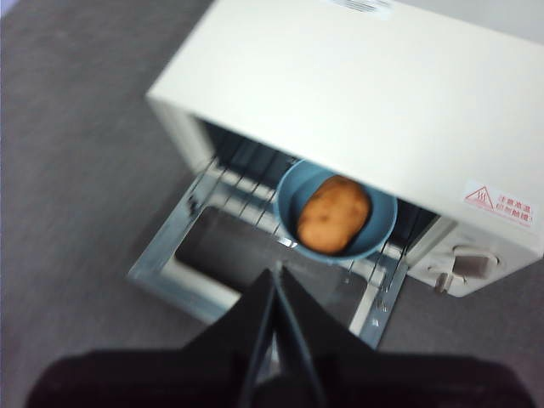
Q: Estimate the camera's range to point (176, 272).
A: Looks like 45.5 cm.
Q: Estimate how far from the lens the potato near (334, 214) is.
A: I'd estimate 36.3 cm.
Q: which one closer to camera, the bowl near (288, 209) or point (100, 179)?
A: The bowl near (288, 209) is nearer.
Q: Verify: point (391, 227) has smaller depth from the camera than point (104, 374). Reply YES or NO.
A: NO.
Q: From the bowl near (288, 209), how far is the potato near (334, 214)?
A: I get 5.3 cm.
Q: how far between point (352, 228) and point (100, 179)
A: That's roughly 38.3 cm.
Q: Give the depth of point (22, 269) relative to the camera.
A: Roughly 50.8 cm from the viewpoint.
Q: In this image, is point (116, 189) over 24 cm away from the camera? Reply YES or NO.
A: YES.
